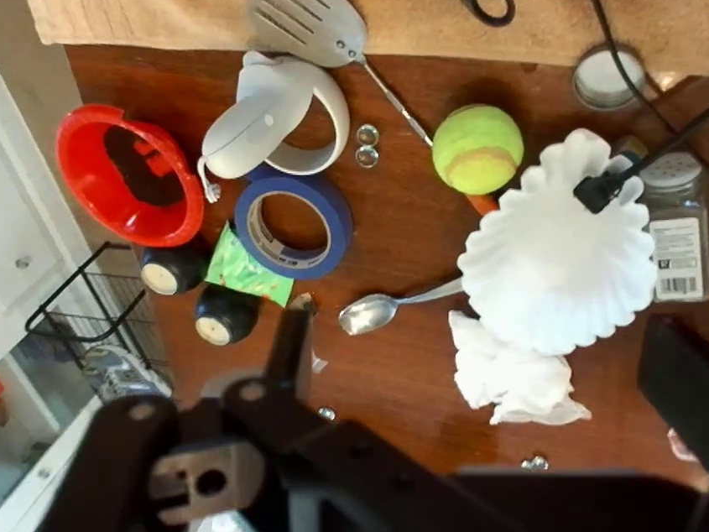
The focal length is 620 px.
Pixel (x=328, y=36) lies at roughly 0.45 m from the camera.
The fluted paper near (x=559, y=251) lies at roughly 0.47 m from the camera.
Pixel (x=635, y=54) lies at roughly 0.39 m from the camera.
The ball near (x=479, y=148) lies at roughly 0.42 m from the camera.
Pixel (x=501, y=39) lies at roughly 0.42 m from the camera.
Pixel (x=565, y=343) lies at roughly 0.48 m from the camera.
